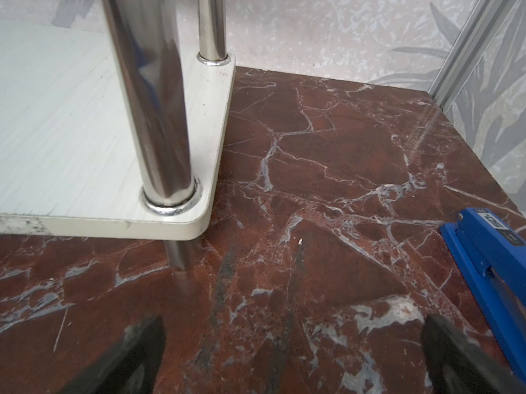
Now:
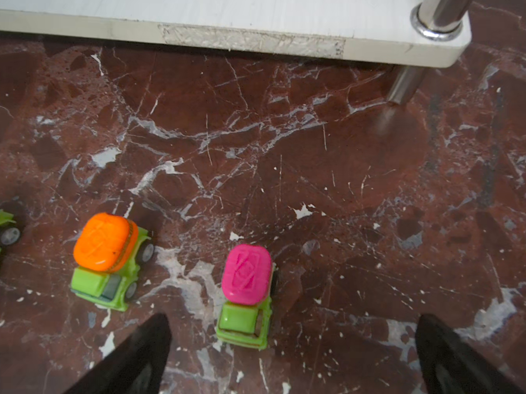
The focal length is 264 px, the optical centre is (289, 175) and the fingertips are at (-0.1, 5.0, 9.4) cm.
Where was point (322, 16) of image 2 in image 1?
[20, 188]
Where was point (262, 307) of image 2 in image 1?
out of view
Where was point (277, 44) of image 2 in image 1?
out of view
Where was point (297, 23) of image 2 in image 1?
out of view
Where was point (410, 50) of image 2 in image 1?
[131, 226]
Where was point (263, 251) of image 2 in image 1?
out of view
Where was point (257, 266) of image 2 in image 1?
out of view
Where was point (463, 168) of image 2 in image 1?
[246, 354]
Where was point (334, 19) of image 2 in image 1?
[35, 192]
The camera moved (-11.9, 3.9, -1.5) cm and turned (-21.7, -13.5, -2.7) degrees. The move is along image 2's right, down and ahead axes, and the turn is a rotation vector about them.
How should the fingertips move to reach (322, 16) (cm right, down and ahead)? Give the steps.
In image 1: (20, 188)
Lens distortion: small
Corrected for the turn = (20, 188) rotated by (21.7, 13.5, 2.7) degrees = (115, 81)
Disparity in x = 115 − 322 = -207 px
Pixels from centre = 115 − 289 = -174 px
Depth = (focal length × move right − pixels from centre × move ahead) ÷ disparity = (264 × (-11.9) − (-174) × (-1.5)) ÷ (-207) = (-3141.6 − 261) ÷ (-207) = -3402.6 ÷ (-207) = 16.4 cm
Right of the camera ≈ 2.1 cm
Down from the camera ≈ -9.3 cm
From the fingertips = (right, down, depth) − fingertips = (2.1, -9.3, 16.4) − (-0.1, 5.0, 9.4) = (2.2, -14.3, 7.0) cm
If I closed now, would that point be between the fingertips? no
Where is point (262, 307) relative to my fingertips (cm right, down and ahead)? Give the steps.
In image 1: out of view, so can't triangulate
Estimated depth ≈ 14.7 cm
Right of the camera ≈ -1.5 cm
Down from the camera ≈ 6.9 cm
From the fingertips = (right, down, depth) − fingertips = (-1.5, 6.9, 14.7) − (-0.1, 5.0, 9.4) = (-1.4, 1.9, 5.3) cm
If I closed now, would that point be between the fingertips? no
